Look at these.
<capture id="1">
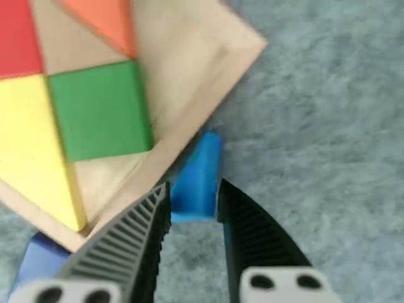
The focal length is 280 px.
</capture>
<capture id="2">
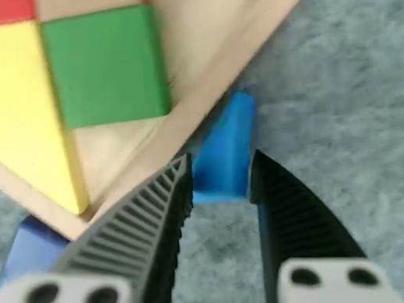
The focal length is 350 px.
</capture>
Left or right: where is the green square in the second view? left
